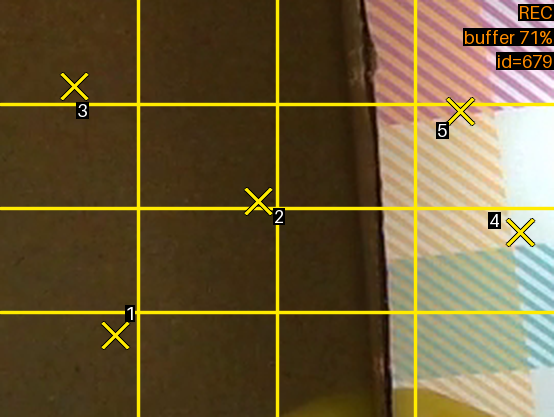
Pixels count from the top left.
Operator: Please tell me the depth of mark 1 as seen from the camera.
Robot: The distance from the camera to mark 1 is 11.1 cm.
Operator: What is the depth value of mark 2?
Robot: Measured from the camera, mark 2 is 10.8 cm away.
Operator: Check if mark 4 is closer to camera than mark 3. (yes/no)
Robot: no
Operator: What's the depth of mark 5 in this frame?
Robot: From where the picture was taken, mark 5 is about 46.5 cm away.
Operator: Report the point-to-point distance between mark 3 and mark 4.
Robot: The Euclidean distance from mark 3 to mark 4 measures 41.2 cm.
